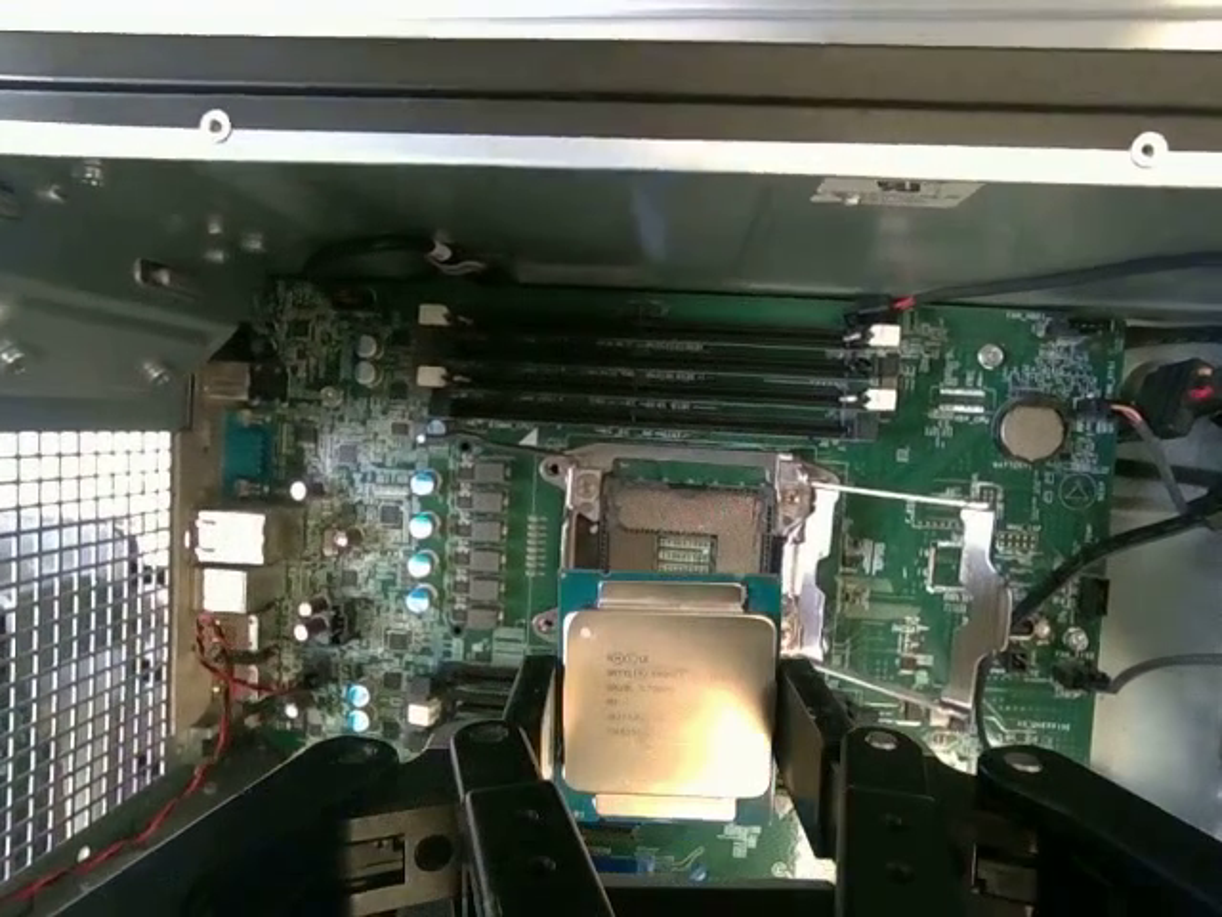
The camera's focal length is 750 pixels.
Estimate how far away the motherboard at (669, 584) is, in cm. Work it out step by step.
True span ≈ 30.6 cm
Edges: (196, 559), (1104, 607)
Apparent span = √((1104 - 196)² + (607 - 559)²) = 909 px
Distance = focal length · true span / apparent span = 750 · 30.6 / 909 = 25.2 cm
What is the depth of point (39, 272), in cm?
15.1
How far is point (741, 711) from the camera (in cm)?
13.9
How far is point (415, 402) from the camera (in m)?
0.272
